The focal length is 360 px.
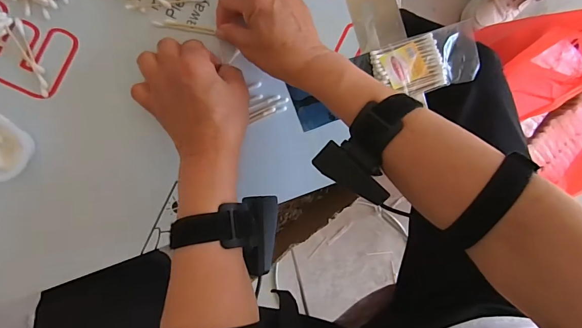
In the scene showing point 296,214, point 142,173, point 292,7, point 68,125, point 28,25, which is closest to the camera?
point 292,7

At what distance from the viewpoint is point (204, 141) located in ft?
0.984

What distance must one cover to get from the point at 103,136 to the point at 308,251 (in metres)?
0.575

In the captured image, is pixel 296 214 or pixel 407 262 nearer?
pixel 407 262

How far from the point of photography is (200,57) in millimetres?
316

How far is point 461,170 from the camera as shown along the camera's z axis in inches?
9.63

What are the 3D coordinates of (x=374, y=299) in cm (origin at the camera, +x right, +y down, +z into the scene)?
(10.8, 17.2, 46.1)

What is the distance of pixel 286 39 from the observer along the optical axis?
1.000 feet

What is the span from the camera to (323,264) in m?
0.884

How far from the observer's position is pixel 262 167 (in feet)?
1.239

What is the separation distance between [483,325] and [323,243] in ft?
1.856

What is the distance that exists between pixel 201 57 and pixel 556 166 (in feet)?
2.248

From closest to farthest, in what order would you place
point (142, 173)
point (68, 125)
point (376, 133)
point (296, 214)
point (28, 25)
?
1. point (376, 133)
2. point (28, 25)
3. point (68, 125)
4. point (142, 173)
5. point (296, 214)

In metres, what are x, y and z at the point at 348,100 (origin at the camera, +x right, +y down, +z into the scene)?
(0.048, -0.053, 0.292)

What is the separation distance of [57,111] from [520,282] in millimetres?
435

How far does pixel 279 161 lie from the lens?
38.3cm

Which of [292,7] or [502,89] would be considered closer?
[292,7]

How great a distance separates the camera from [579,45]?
0.686 metres

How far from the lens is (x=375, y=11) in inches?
15.12

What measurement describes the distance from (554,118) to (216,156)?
2.239ft

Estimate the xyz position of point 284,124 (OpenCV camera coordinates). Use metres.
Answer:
(-0.006, -0.043, 0.386)

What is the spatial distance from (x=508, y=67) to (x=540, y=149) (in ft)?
0.609

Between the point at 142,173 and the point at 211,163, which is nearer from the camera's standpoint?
the point at 211,163
